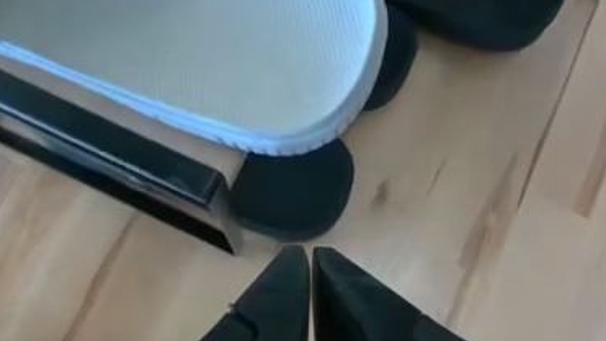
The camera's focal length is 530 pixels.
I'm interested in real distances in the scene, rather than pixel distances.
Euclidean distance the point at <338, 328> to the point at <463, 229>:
11.5 in
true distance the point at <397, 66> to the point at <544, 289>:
6.7 in
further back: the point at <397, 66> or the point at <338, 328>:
The point at <397, 66>
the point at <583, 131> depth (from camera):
14.7 in
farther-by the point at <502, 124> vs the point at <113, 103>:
7.4 in
